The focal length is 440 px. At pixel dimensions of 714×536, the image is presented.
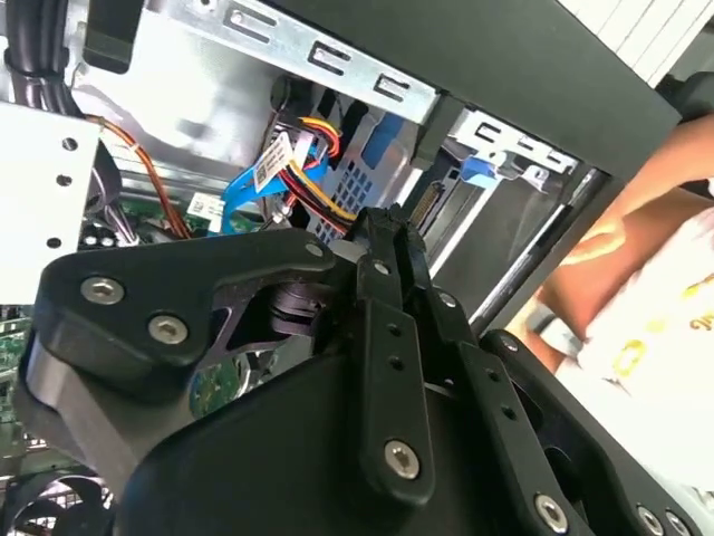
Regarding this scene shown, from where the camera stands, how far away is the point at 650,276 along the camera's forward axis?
0.652 metres

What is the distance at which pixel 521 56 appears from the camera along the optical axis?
5.38 inches

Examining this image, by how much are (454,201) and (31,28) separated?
0.510 ft

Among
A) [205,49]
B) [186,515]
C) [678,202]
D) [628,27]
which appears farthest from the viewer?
[678,202]

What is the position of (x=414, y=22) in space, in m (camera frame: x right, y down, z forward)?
(0.016, -0.063, 0.115)

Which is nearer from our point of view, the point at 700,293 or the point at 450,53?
the point at 450,53

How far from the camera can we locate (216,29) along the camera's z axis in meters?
0.097

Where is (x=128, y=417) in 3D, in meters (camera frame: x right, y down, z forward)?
(-0.033, 0.022, 0.064)

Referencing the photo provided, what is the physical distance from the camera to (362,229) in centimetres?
14.6

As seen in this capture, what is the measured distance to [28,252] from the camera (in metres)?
0.119

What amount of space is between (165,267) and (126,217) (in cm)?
14.9

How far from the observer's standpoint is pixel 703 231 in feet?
2.074

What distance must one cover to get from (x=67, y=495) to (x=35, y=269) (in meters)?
0.297

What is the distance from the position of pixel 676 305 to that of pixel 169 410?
744 mm

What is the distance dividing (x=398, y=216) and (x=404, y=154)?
0.140ft

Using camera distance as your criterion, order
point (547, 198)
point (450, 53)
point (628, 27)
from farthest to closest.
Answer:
point (628, 27) → point (547, 198) → point (450, 53)

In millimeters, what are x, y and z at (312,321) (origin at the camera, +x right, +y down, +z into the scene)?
(-11, 14, 112)

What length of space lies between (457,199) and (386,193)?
3.2 centimetres

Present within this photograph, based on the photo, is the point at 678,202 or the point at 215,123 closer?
the point at 215,123

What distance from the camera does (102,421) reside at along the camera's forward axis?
63 millimetres

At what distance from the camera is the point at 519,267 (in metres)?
0.232

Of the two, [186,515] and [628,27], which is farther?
[628,27]

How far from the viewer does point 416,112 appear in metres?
0.137
